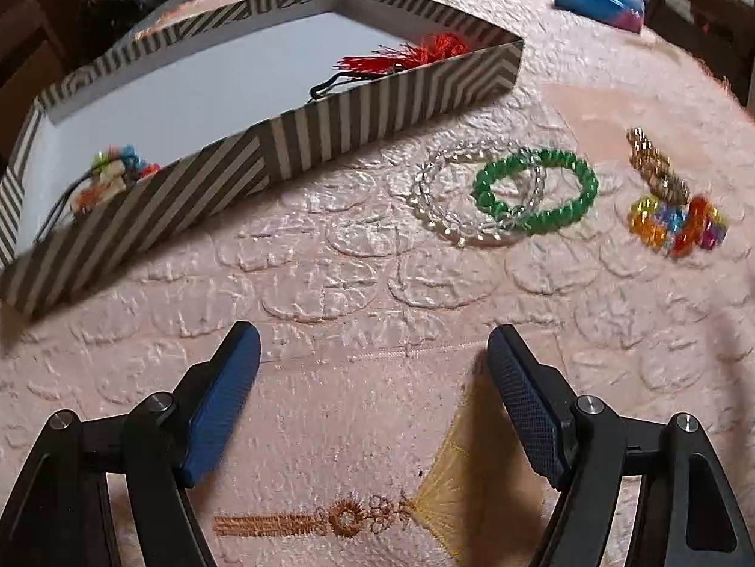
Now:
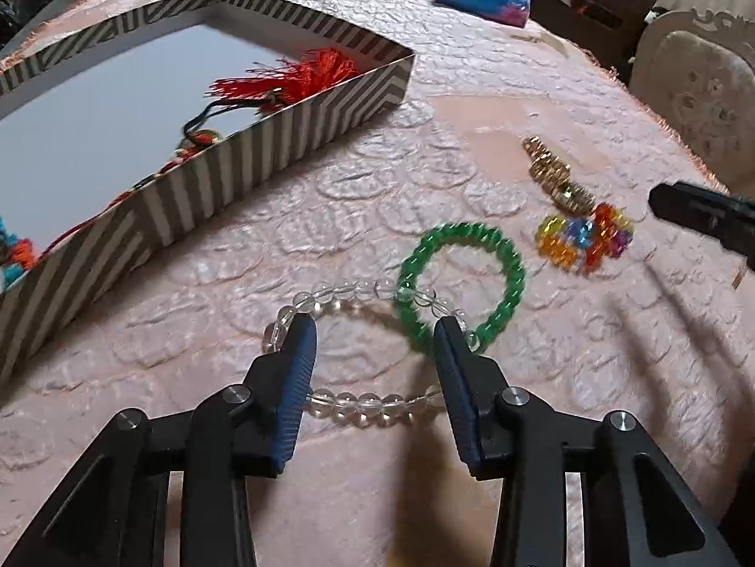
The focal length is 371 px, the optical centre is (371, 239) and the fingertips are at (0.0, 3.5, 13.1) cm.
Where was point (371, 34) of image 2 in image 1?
[486, 23]
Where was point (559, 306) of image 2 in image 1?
[645, 280]
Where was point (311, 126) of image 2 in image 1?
[425, 93]
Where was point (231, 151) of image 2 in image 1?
[351, 103]
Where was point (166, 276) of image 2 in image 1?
[280, 202]
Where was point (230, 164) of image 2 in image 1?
[349, 115]
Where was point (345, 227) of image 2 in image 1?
[448, 181]
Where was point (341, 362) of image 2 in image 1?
[426, 289]
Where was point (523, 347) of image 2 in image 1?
[603, 310]
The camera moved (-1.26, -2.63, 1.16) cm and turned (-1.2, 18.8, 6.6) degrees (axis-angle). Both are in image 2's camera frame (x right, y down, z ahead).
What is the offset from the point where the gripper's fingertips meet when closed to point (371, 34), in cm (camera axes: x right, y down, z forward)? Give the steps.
In image 1: (486, 23)
Lens distortion: too large to triangulate
Estimated depth ≈ 21.6 cm
Right of the camera ≈ 0.0 cm
Down from the camera ≈ -13.4 cm
From the fingertips = (right, down, depth) - fingertips = (0.0, -13.4, 21.6) - (0.0, 3.5, 13.1) = (0.0, -16.9, 8.5) cm
Would the fingertips close on that exact spot? no
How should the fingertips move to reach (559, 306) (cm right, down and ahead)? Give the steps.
In image 1: (645, 280)
Lens distortion: too large to triangulate
Estimated depth ≈ 15.2 cm
Right of the camera ≈ 8.6 cm
Down from the camera ≈ 3.0 cm
From the fingertips = (right, down, depth) - fingertips = (8.6, 3.0, 15.2) - (0.0, 3.5, 13.1) = (8.6, -0.5, 2.1) cm
Would the fingertips close on that exact spot? no
